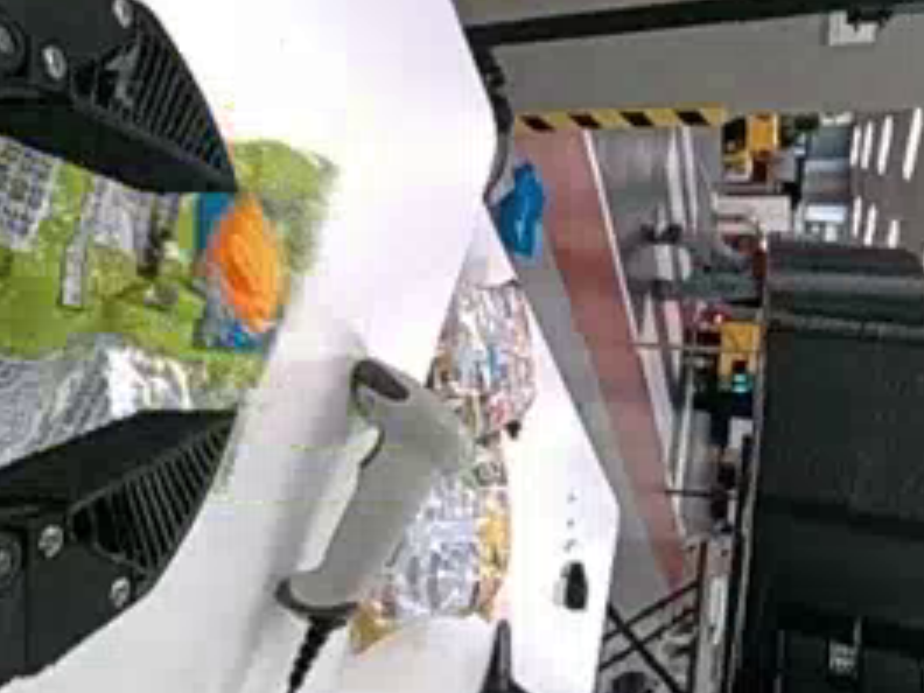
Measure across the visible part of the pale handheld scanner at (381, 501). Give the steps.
Actual size ≈ 14.2 cm
Endpoints: (340, 621), (421, 386)
Size in the image = √((421 − 340)² + (621 − 386)²) = 249 px
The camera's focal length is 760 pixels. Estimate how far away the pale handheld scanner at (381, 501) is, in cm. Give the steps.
Depth = focal length × actual size ÷ size in the image = 760 × 14.2 ÷ 249 = 43.3 cm
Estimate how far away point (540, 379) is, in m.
1.038
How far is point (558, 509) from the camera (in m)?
1.144
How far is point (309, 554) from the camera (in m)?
0.468
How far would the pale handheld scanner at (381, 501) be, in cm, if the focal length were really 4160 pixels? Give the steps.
Depth = focal length × actual size ÷ size in the image = 4160 × 14.2 ÷ 249 = 237.2 cm
